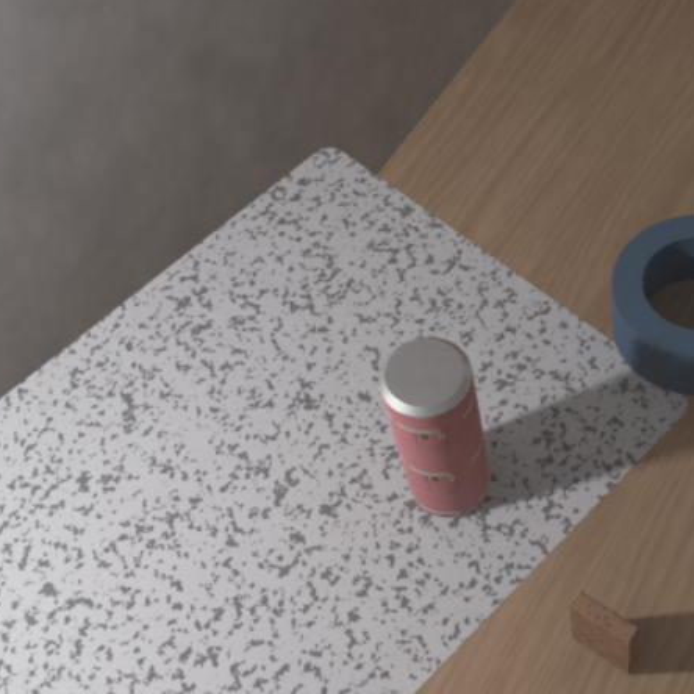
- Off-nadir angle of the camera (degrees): 36
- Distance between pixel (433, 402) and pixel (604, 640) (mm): 167
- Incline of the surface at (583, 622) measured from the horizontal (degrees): 89
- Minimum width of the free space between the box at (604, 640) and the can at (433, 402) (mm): 100
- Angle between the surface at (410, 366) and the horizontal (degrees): 0
